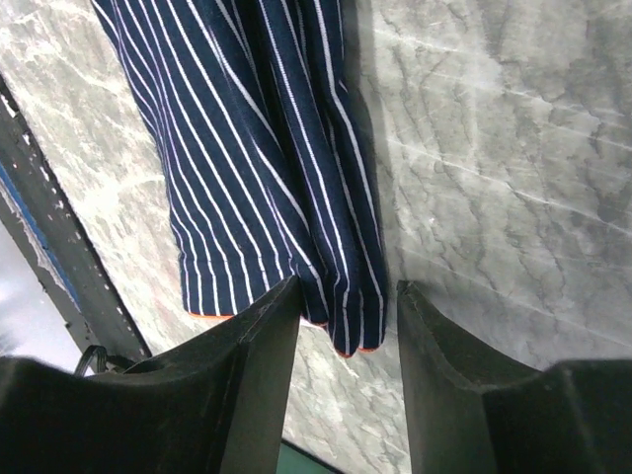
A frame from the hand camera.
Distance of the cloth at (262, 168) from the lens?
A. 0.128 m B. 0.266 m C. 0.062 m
A
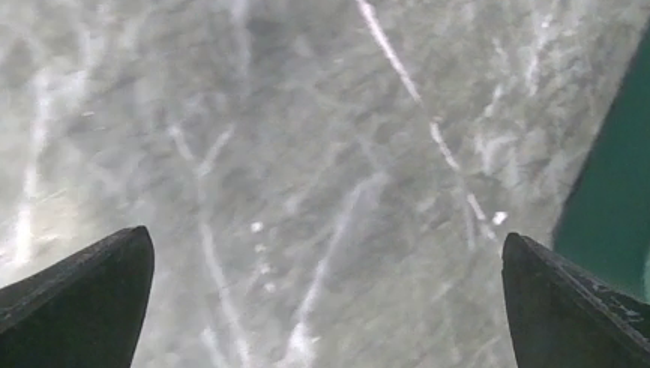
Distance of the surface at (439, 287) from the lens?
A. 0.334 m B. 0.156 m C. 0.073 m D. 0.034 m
A
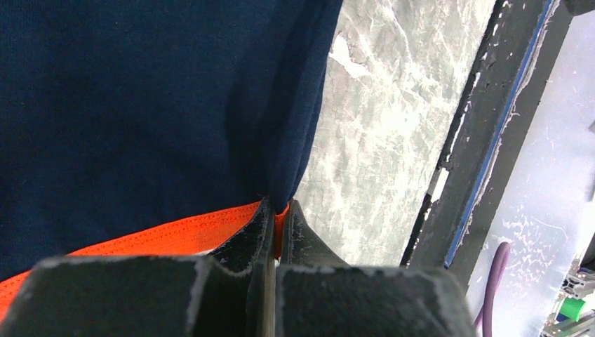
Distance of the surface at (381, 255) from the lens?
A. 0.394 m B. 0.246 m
B
